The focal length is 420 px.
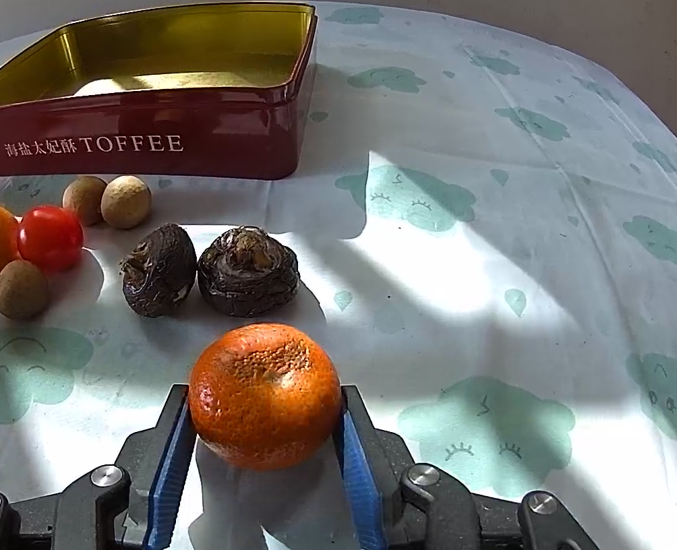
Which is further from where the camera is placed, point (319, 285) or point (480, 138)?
point (480, 138)

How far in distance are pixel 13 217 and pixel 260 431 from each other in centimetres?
15.5

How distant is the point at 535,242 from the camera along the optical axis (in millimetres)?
196

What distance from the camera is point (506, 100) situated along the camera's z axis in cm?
30.6

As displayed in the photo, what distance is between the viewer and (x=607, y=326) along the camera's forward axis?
168mm

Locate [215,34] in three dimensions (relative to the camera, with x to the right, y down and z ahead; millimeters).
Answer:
(-93, -201, 292)

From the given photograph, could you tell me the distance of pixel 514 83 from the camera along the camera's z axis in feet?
1.107

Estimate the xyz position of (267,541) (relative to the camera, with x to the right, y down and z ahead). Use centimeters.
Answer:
(-1.8, 7.9, 10.3)

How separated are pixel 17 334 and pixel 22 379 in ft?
0.079

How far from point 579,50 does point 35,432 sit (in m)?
0.834

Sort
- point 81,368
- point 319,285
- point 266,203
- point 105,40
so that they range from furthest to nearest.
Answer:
point 105,40 > point 266,203 > point 319,285 > point 81,368

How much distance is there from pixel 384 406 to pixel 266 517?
0.053 m

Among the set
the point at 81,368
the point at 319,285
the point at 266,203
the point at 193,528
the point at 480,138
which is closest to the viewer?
the point at 193,528

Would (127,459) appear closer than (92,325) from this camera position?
Yes

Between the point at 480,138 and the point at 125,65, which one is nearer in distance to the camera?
the point at 480,138

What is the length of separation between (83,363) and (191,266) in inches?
2.23

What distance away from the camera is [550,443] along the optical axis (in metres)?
0.131

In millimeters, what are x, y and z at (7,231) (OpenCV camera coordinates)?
(-145, -21, 140)

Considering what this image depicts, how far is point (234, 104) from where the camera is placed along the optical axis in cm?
17.0

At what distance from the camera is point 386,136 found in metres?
0.242

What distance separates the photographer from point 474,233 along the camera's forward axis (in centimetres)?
19.5

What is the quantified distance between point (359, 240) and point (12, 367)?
0.519ft

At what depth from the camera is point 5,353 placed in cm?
12.7
